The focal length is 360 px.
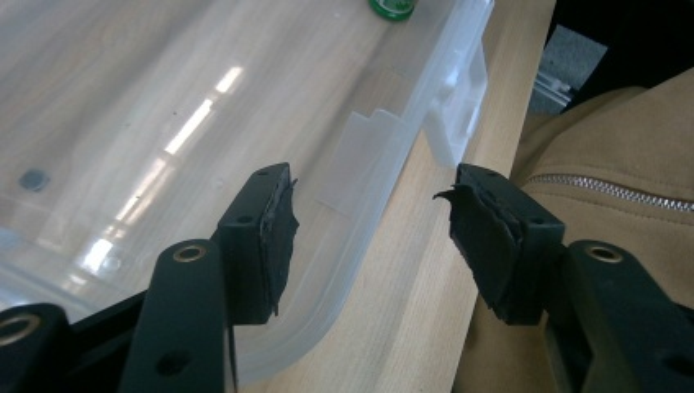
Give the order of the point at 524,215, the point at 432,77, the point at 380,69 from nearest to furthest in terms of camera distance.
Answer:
the point at 524,215
the point at 432,77
the point at 380,69

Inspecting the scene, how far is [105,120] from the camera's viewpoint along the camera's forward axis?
20.3cm

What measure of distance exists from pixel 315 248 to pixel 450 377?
0.106 meters

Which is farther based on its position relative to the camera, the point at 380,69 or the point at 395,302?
the point at 380,69

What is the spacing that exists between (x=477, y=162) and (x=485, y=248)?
0.178 meters

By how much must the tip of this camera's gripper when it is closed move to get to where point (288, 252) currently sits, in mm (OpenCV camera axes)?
(-21, 20, -8)

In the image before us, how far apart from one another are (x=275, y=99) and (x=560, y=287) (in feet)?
0.664

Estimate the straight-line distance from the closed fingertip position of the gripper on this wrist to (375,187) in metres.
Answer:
0.015

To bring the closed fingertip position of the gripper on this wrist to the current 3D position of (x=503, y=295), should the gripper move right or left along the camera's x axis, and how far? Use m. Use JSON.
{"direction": "right", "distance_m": 0.032}

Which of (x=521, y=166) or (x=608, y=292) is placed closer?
(x=608, y=292)

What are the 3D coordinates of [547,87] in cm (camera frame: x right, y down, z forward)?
(70.3, -38.3, 123.9)

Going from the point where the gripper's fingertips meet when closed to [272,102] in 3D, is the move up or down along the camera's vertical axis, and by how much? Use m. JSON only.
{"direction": "up", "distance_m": 0.057}

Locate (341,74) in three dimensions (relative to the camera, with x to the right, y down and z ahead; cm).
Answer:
(-0.4, -8.7, 25.4)

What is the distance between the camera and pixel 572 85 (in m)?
1.269

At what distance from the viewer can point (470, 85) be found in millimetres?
195

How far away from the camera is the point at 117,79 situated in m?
0.214

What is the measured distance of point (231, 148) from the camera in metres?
0.215

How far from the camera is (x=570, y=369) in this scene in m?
0.065

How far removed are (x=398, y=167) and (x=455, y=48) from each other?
0.062 meters

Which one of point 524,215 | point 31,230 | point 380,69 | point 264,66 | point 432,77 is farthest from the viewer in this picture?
point 380,69

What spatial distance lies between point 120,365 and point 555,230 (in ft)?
0.296

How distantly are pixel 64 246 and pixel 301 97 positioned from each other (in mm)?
157

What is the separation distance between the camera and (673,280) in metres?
0.175

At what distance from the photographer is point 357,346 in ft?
0.635

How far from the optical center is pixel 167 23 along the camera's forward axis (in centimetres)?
23.5

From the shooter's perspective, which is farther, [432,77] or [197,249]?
[432,77]

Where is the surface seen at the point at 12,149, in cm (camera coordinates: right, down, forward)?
(-17.7, -2.5, 18.7)
